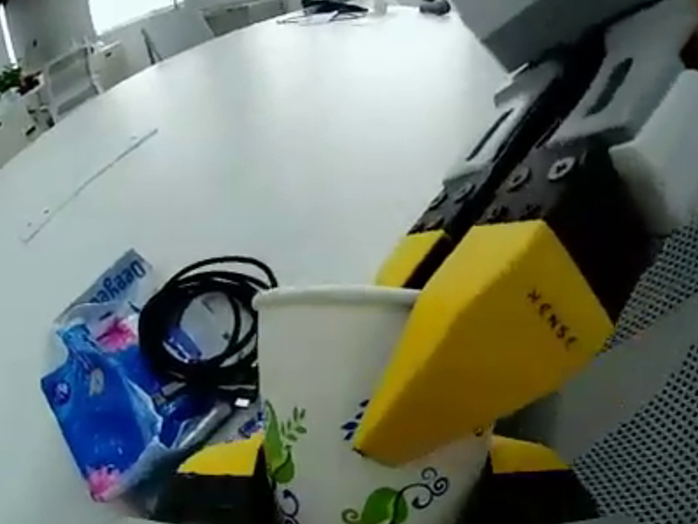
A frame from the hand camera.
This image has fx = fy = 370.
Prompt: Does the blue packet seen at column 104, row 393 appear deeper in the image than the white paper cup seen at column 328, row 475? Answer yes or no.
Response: Yes

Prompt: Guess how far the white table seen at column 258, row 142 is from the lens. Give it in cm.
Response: Somewhere near 45.6 cm.

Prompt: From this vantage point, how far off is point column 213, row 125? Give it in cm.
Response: Roughly 52.0 cm.

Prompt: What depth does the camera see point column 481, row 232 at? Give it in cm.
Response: 6.1 cm, roughly.

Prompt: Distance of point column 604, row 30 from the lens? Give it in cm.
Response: That's 7.4 cm.

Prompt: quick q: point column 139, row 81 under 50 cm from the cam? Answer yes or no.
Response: No

